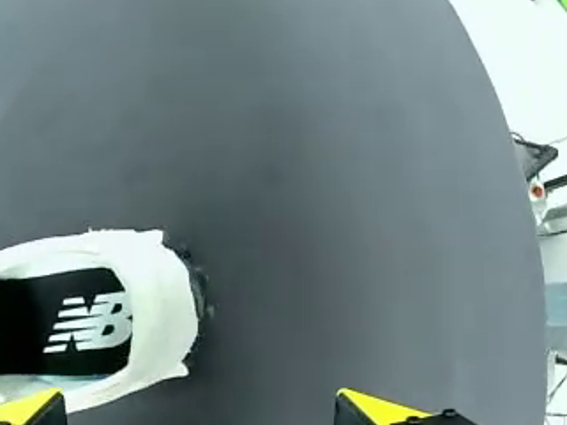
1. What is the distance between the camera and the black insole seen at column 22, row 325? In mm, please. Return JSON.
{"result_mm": 160}
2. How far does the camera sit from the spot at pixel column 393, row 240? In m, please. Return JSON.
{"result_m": 0.272}
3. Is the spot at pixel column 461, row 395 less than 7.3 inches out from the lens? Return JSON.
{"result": false}
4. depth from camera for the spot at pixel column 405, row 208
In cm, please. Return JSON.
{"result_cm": 28.0}
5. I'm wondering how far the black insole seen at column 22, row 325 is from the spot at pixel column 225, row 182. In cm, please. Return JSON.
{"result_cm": 15.8}
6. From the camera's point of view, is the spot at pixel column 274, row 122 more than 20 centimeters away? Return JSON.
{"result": true}
